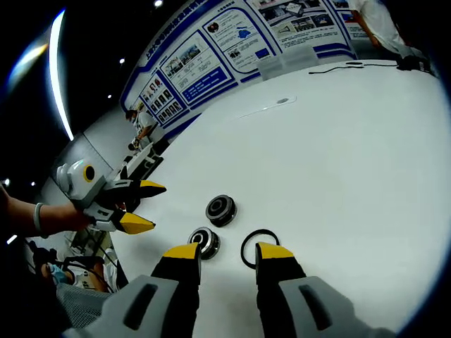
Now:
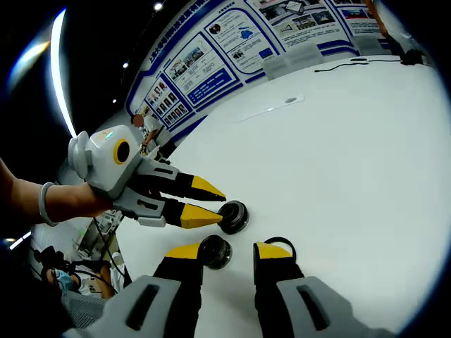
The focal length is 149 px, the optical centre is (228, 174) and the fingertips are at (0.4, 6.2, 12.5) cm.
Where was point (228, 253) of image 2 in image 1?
[216, 245]
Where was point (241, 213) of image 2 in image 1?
[228, 206]
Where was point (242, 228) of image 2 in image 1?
[229, 221]
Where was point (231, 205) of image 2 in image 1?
[219, 199]
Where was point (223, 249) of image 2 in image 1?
[211, 241]
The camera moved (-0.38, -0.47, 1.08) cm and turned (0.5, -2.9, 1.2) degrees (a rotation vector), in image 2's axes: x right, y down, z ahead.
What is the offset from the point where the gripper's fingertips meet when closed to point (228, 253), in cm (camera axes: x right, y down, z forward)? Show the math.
In image 1: (216, 245)
Lens distortion: small
Corrected for the turn = (216, 245) rotated by (-0.5, 2.9, -1.2) degrees = (225, 247)
Parallax in y = 247 - 253 = -6 px, too small to triangulate
Depth: about 15.6 cm
Right of the camera: about 0.1 cm
Down from the camera: about 9.2 cm
From the fingertips = (right, down, depth) - fingertips = (0.1, 9.2, 15.6) - (0.4, 6.2, 12.5) = (-0.3, 3.0, 3.1) cm
Is that point where the fingertips would close? no
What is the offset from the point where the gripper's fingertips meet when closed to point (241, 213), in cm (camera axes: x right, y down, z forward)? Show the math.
In image 1: (228, 206)
Lens distortion: small
Corrected for the turn = (228, 206) rotated by (-0.5, 2.9, -1.2) degrees = (236, 207)
Parallax in y = 207 - 213 = -6 px, too small to triangulate
Depth: about 17.9 cm
Right of the camera = (x - centre x) * depth / focal length = (241 - 228) * 17.9 / 149 = 1.6 cm
Down from the camera = (y - centre y) * depth / focal length = (213 - 174) * 17.9 / 149 = 4.7 cm
From the fingertips = (right, down, depth) - fingertips = (1.6, 4.7, 17.9) - (0.4, 6.2, 12.5) = (1.2, -1.5, 5.4) cm
Is that point where the fingertips would close? no
